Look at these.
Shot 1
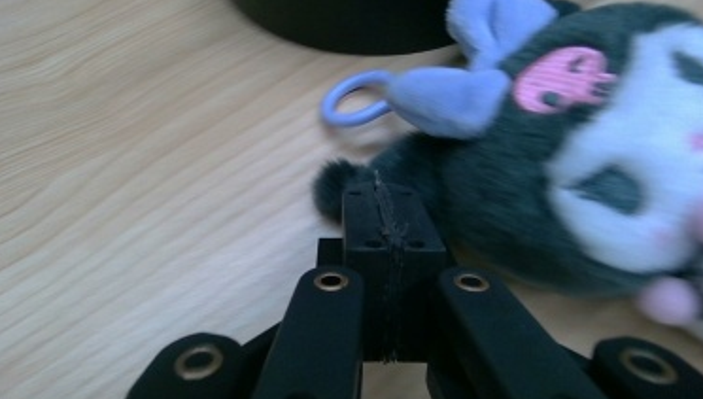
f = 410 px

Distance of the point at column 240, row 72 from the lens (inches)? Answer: 6.1 inches
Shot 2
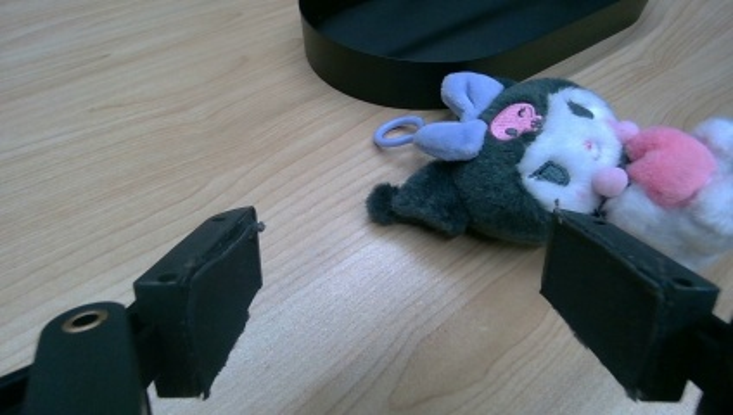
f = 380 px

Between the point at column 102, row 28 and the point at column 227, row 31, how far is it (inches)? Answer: 3.7 inches
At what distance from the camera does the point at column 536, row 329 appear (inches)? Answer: 5.5 inches
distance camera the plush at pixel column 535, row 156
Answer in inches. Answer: 5.3 inches
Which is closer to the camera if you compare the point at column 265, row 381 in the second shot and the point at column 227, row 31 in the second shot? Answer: the point at column 265, row 381 in the second shot
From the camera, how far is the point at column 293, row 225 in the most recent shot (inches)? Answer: 6.6 inches
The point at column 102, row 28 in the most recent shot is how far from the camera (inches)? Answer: 10.9 inches
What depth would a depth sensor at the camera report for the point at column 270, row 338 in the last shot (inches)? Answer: 5.4 inches
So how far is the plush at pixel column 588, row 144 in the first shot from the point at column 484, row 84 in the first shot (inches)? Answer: 1.0 inches
